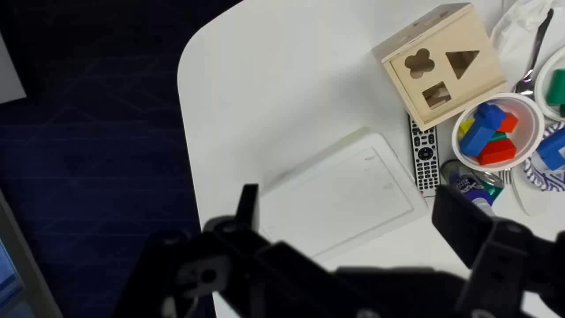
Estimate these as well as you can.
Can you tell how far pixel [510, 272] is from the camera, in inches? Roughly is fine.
Looks like 3 in.
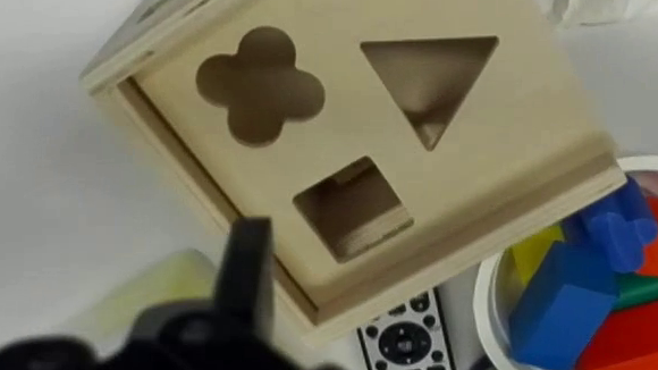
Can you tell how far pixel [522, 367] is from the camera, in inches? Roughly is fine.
Looks like 17 in.
